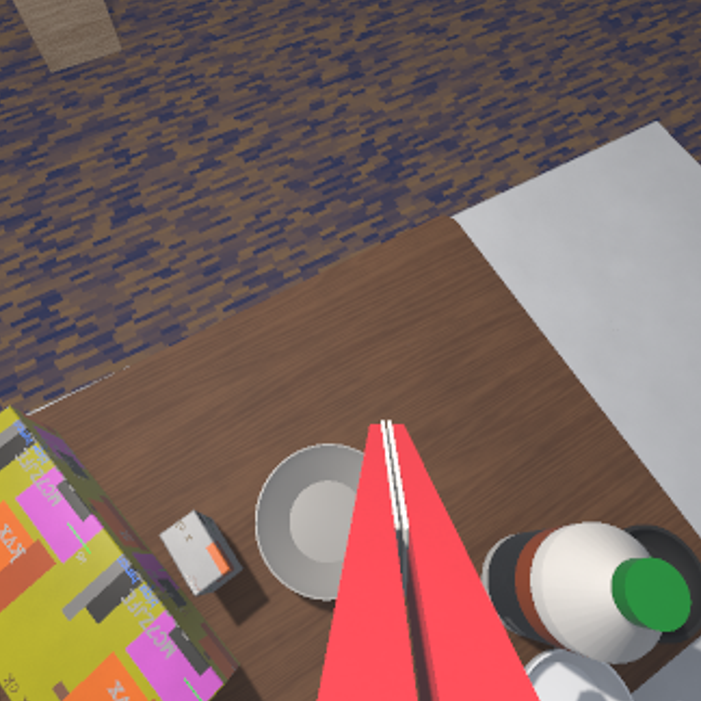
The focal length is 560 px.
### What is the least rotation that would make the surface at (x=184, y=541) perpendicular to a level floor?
90°

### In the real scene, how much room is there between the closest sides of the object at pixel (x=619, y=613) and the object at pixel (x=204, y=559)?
17.2 centimetres

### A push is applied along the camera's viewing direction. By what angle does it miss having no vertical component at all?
69°

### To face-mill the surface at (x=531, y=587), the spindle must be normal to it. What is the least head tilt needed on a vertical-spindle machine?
90°

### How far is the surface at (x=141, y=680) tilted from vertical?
90°

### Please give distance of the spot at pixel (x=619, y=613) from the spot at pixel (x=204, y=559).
22.8 centimetres

